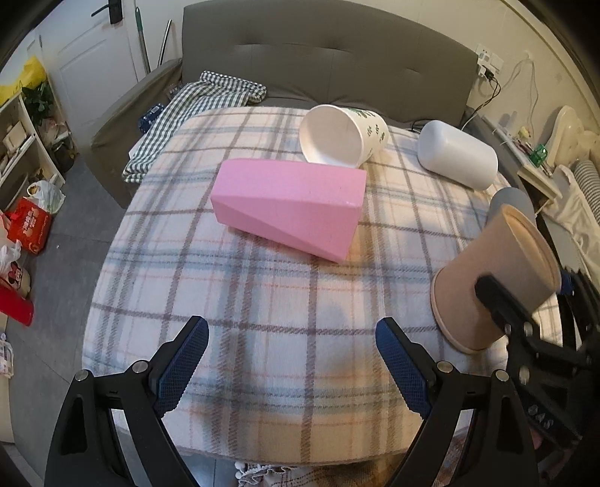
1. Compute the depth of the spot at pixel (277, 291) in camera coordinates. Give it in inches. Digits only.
6.2
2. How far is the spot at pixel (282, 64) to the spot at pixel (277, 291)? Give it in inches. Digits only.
33.1
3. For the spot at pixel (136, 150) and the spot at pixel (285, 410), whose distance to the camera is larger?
spot at pixel (136, 150)
